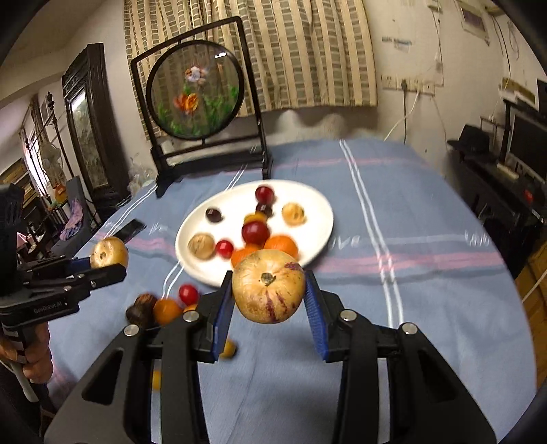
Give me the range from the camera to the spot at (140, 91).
Roughly 445 mm
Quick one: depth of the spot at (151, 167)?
Roughly 1408 mm
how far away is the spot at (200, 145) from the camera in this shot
Roughly 550 mm
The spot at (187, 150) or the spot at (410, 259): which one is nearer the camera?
The spot at (410, 259)
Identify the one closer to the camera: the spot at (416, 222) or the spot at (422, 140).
The spot at (416, 222)
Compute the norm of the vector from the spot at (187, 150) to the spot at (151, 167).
Roughly 1105 mm
